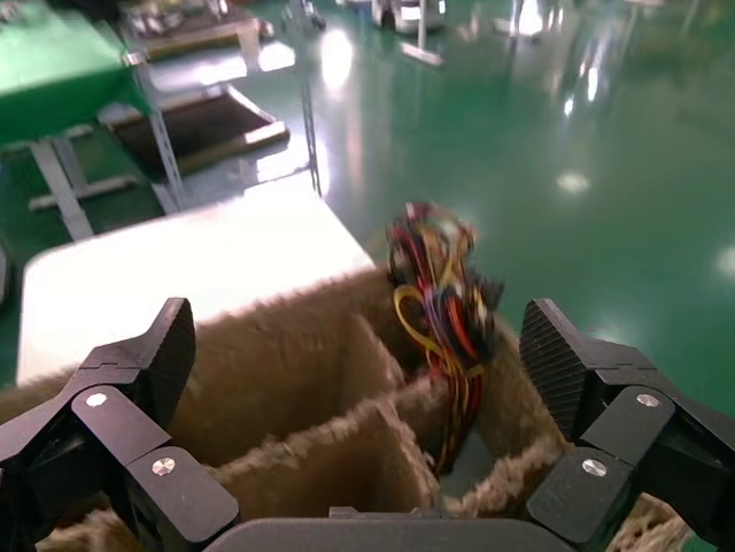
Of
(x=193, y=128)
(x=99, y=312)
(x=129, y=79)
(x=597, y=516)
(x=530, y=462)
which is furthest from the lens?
(x=193, y=128)

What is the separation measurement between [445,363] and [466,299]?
5.2cm

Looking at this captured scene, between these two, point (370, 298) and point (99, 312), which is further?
point (99, 312)

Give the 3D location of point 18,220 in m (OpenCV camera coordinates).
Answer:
(-1.549, -0.249, 2.088)

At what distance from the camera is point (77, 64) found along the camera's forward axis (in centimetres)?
114.6

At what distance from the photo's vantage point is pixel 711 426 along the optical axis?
9.7cm

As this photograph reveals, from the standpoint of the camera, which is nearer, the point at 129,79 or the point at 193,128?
the point at 129,79

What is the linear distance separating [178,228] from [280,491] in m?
0.744

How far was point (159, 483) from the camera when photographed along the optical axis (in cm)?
7.4

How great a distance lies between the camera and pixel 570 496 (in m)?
0.076

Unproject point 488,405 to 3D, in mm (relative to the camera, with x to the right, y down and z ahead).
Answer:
(94, 102, 403)

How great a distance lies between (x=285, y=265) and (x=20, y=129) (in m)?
0.763

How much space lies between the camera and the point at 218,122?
174.9 centimetres

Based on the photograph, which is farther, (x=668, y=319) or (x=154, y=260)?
(x=668, y=319)

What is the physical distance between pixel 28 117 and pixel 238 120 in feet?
2.499

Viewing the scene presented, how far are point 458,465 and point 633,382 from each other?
13.41 inches

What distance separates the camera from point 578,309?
5.280 ft

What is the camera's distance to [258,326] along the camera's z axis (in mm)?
395

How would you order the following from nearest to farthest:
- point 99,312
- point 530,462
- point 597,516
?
1. point 597,516
2. point 530,462
3. point 99,312

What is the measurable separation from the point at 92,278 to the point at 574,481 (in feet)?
3.105

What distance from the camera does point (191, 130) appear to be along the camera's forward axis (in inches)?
66.92

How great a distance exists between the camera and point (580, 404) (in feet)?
0.384

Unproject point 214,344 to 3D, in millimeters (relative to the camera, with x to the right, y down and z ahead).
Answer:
(-120, 53, 382)
